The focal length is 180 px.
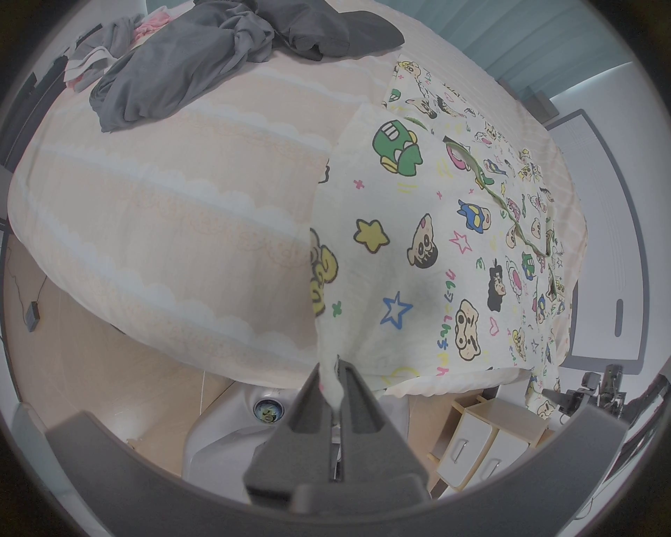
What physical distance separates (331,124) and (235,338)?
0.188 m

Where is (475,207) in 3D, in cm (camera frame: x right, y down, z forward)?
(15.3, -6.7, 16.0)

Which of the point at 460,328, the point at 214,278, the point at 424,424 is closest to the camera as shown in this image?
the point at 214,278

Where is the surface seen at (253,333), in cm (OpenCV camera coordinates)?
(-5.2, 4.1, 10.6)

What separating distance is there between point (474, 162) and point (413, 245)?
0.532ft

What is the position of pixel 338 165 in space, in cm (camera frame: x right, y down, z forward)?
(0.3, -7.7, 12.4)

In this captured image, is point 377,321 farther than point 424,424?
No

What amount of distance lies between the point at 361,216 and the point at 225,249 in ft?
0.299

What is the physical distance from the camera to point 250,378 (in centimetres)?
11.3

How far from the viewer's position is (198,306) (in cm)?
9.7

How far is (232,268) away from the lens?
0.104 m

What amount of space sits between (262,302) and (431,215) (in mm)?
146

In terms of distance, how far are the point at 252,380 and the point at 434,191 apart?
21.4 cm

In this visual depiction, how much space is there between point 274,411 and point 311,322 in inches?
9.72

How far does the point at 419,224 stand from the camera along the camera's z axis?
0.132 meters

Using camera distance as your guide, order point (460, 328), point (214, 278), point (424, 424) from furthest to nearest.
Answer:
1. point (424, 424)
2. point (460, 328)
3. point (214, 278)

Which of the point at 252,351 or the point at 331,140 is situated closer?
the point at 252,351

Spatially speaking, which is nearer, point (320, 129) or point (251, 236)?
point (251, 236)

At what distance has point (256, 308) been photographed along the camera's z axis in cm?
10.7

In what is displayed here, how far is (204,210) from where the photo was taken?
0.331 ft

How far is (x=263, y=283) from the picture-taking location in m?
0.109

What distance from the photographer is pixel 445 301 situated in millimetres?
126

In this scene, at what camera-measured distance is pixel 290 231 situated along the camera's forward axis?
11.7 cm
